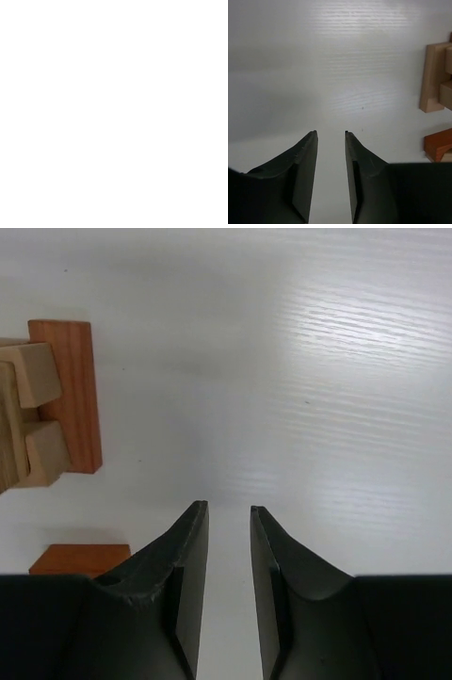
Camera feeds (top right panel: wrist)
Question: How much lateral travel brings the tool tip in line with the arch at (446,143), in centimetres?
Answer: 16.9 centimetres right

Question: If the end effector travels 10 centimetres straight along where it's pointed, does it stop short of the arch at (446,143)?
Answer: Nope

